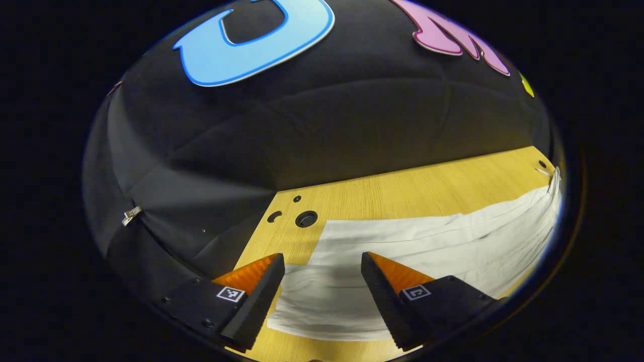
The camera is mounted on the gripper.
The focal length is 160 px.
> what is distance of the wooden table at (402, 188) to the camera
34.0 cm
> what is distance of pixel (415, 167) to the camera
36.3 cm
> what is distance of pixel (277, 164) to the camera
37.6 cm
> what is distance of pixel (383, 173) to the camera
40.9 cm
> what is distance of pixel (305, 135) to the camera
30.1 cm
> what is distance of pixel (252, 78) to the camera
19.5 cm
